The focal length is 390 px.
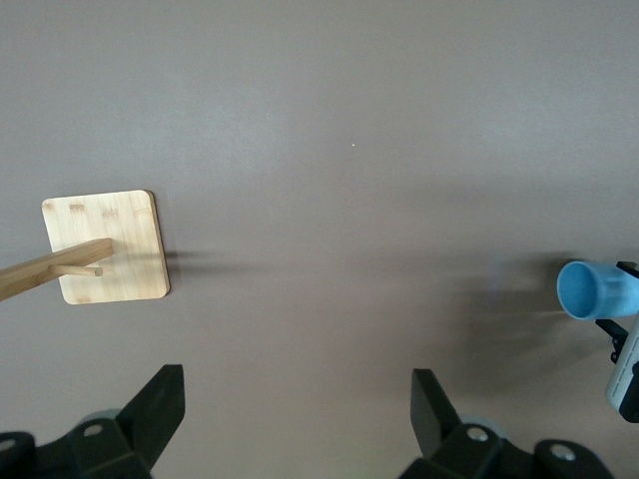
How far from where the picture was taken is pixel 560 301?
0.510m

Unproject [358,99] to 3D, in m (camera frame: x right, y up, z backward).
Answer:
(0.048, 0.192, -0.512)

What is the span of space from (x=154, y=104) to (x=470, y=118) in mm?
426

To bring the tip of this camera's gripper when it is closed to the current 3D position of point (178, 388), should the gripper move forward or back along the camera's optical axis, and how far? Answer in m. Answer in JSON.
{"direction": "back", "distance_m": 0.019}

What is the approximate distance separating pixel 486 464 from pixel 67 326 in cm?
66.7

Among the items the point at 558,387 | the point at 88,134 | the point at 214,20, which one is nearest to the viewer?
the point at 214,20

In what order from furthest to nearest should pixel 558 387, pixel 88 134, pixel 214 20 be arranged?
1. pixel 558 387
2. pixel 88 134
3. pixel 214 20

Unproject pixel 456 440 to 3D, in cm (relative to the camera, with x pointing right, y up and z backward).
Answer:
(3.6, -5.3, -10.4)

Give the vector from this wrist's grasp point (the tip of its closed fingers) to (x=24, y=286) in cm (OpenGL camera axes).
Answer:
(-29.7, 1.8, -23.1)

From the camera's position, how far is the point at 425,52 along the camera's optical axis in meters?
0.498

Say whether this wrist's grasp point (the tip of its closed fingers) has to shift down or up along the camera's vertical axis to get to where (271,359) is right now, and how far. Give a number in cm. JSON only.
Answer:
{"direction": "down", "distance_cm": 11.6}

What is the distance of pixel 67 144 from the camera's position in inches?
21.09

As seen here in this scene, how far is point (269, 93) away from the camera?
0.514 metres

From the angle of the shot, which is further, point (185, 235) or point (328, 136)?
point (185, 235)

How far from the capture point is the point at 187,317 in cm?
58.4

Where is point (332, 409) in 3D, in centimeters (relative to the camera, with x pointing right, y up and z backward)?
(1.6, -26.2, -60.8)

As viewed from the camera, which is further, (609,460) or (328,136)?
(609,460)

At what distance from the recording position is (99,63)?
51.3 centimetres

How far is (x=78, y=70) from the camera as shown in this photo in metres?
0.515

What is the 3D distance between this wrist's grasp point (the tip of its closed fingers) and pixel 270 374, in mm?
463

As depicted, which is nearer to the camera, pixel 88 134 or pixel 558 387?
pixel 88 134

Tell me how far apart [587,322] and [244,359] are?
517 millimetres

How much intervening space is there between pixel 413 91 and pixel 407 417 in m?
0.486

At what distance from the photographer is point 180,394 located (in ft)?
0.488

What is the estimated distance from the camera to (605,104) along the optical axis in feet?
1.653

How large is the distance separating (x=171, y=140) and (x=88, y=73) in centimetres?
13.8

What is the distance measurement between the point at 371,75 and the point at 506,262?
0.321m
